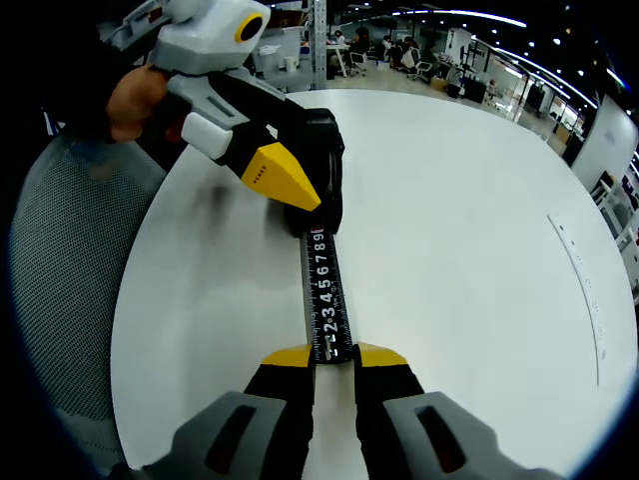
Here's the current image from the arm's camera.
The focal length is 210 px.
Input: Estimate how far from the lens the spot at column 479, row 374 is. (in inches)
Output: 4.1 inches
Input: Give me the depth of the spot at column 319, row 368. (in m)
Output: 0.115 meters
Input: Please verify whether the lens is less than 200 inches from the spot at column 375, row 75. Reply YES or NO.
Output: YES
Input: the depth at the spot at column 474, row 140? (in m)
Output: 0.292 meters
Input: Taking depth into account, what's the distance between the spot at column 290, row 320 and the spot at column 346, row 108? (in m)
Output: 0.368 meters
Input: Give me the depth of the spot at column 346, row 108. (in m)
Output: 0.333 meters
